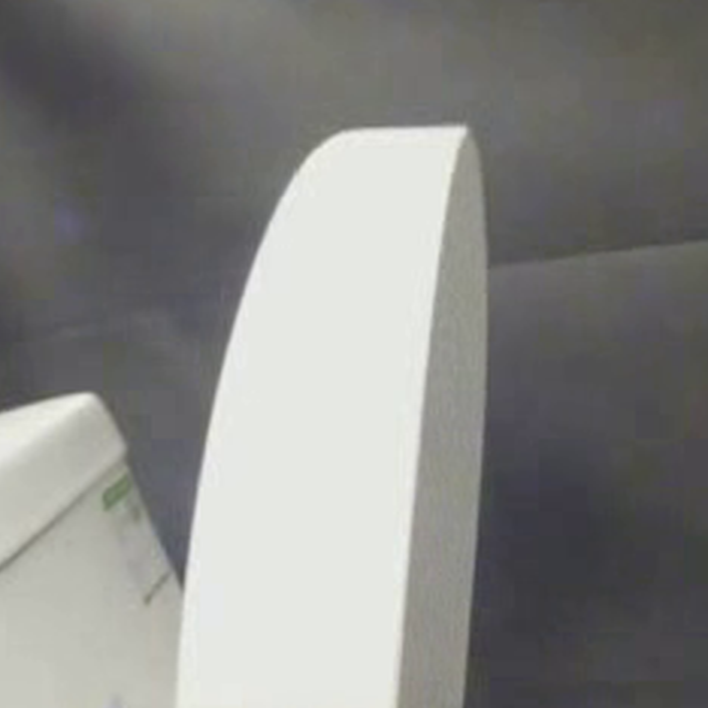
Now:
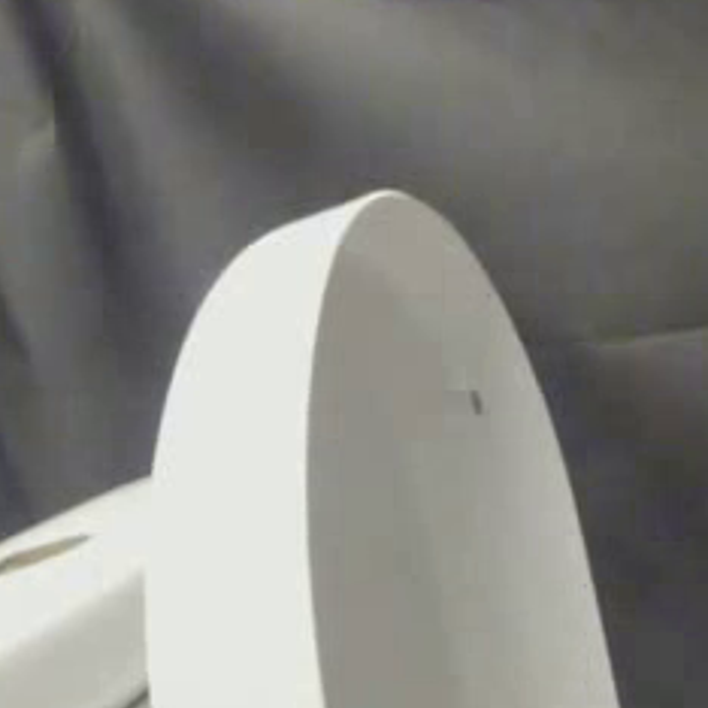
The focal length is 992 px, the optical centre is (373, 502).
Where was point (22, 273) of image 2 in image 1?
out of view
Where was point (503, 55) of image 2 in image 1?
[298, 3]
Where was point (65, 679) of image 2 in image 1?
out of view
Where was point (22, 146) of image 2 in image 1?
out of view
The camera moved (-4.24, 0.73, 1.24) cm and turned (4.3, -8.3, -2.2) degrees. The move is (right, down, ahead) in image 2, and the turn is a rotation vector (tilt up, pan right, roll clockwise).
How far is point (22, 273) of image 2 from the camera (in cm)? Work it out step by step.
In image 1: out of view, so can't triangulate
Estimated depth: about 66.2 cm
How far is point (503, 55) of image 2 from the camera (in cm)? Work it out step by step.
In image 1: (298, 3)
Lens distortion: too large to triangulate
Estimated depth: about 63.3 cm
